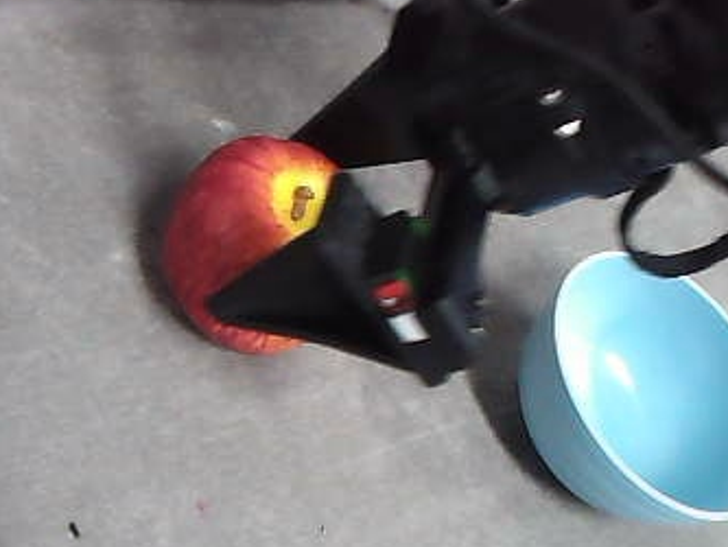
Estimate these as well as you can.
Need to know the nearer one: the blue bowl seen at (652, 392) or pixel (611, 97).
pixel (611, 97)

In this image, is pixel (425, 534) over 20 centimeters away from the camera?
yes

